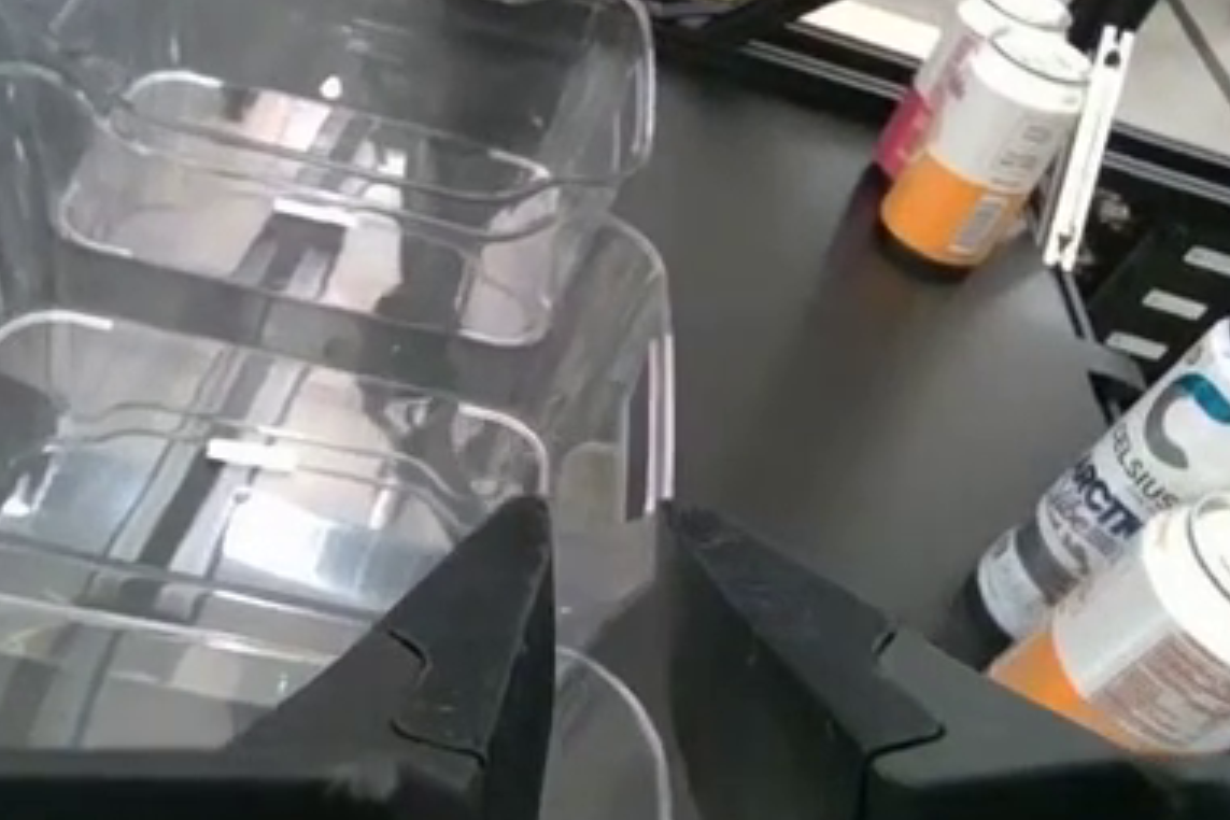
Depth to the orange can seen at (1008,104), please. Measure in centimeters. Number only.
53.0
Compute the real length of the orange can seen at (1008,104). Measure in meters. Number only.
0.131
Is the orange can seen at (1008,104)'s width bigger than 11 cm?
Nope
